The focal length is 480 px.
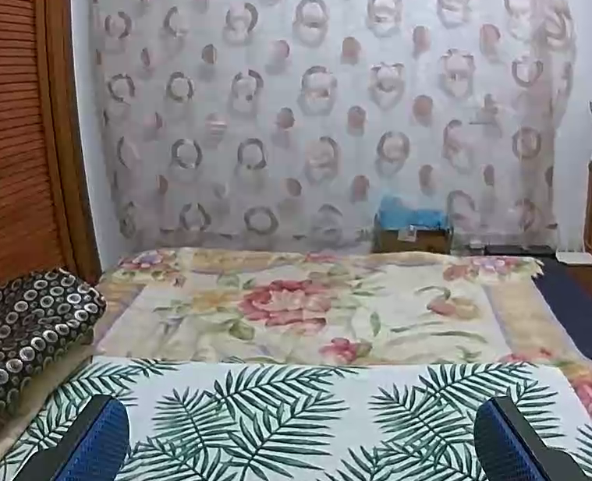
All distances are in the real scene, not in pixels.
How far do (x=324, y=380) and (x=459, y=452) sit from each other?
14.5 cm

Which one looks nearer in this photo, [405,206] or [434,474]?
[434,474]

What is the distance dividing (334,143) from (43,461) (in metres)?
2.082

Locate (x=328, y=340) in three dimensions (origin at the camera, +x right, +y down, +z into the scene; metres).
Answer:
(0.070, 0.213, 1.027)

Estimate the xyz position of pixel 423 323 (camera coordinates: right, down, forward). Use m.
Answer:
(0.290, 0.188, 1.075)

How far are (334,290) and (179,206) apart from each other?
124.7 cm

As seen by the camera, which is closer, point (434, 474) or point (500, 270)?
point (434, 474)

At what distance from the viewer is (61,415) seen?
0.418 meters

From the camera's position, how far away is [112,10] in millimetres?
2083

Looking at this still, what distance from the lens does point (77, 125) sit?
211.8 centimetres

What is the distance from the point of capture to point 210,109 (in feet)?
7.043

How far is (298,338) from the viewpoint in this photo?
41.11 inches

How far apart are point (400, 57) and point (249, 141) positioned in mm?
762

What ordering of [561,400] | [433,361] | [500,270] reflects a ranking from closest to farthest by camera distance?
[561,400] < [433,361] < [500,270]

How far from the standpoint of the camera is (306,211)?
2.195m

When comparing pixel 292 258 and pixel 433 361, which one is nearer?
pixel 433 361

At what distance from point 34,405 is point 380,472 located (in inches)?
13.81

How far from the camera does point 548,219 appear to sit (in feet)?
6.473

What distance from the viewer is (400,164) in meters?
2.066

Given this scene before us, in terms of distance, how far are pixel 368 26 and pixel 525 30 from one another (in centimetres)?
68.3

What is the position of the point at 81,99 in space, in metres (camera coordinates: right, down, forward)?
(-1.045, -0.703, 2.158)

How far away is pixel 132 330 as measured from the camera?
108.3 centimetres

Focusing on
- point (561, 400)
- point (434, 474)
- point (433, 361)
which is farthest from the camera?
point (433, 361)
